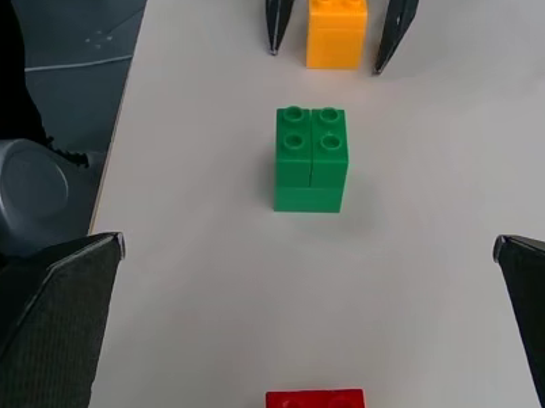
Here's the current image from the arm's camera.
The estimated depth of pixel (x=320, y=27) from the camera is 0.280 meters.
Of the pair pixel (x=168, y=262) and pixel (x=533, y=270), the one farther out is pixel (x=168, y=262).
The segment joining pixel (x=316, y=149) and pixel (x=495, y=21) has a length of 0.188 meters.
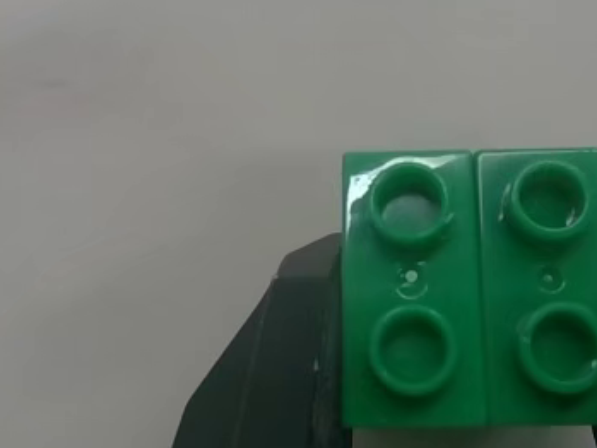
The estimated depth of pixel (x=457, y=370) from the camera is 0.076 meters.
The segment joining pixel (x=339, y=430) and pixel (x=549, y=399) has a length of 0.024 meters.
